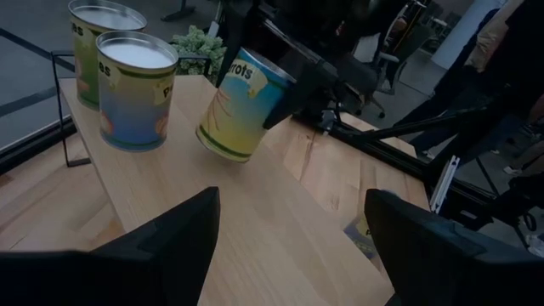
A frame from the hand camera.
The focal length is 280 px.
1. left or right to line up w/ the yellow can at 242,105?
Left.
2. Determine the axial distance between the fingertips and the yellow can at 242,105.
About 166 millimeters.
